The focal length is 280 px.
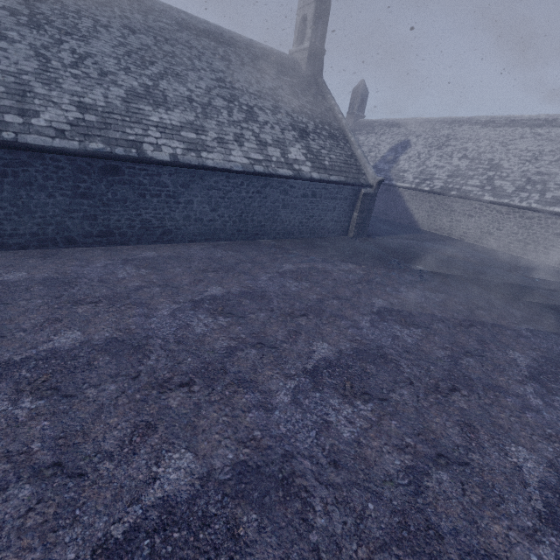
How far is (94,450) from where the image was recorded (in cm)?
327

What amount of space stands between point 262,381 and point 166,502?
2.07m

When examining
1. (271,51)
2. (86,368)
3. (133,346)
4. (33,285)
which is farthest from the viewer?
(271,51)

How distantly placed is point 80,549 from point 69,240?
8609 millimetres

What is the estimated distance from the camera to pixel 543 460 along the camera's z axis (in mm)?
3975

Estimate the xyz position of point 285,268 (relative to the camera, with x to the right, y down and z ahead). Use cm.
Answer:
(20, -41, 975)

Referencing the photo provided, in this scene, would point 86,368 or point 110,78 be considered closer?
point 86,368

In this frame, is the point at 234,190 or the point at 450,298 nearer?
the point at 450,298

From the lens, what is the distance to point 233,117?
11.7 meters

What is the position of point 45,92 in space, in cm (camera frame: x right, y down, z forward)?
(-674, -538, 803)

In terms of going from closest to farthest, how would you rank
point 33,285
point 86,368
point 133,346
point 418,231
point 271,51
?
point 86,368 < point 133,346 < point 33,285 < point 271,51 < point 418,231

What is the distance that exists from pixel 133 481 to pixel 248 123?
41.5ft

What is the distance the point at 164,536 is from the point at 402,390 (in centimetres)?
396

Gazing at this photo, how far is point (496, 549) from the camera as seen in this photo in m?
2.90

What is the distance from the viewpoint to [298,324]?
21.2 ft

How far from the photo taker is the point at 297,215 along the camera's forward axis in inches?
525

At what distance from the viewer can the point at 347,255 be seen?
12367 millimetres

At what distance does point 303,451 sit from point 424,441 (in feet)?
5.95

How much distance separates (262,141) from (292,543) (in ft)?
41.5

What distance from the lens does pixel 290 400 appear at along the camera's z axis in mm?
4352

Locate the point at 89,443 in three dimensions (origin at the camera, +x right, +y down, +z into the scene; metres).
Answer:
(-2.26, 1.94, 3.33)

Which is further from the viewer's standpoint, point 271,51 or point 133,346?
point 271,51

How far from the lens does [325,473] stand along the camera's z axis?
3.38 m
